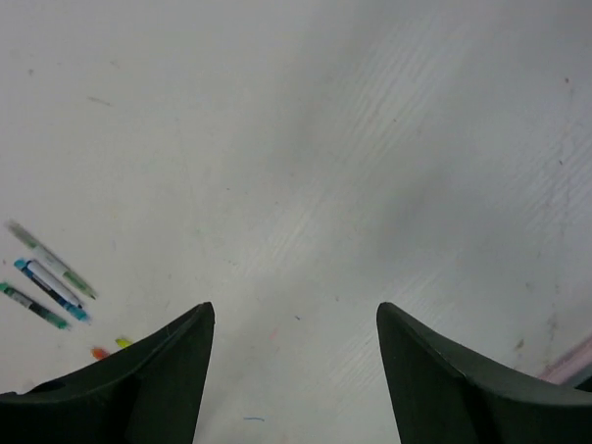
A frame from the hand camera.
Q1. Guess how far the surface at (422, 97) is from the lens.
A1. 9.5 in

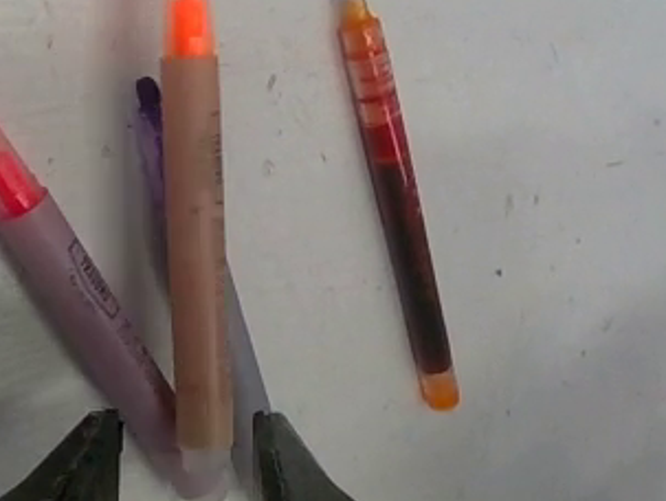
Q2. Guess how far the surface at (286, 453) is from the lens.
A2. 4.7 in

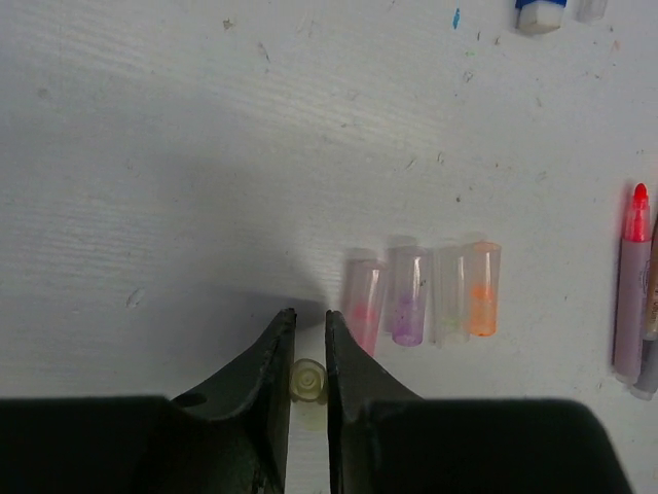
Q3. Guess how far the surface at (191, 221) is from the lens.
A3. 5.2 in

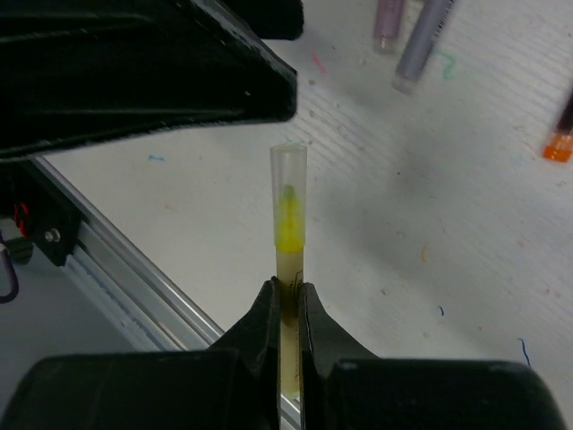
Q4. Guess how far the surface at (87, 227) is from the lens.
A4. 12.4 in

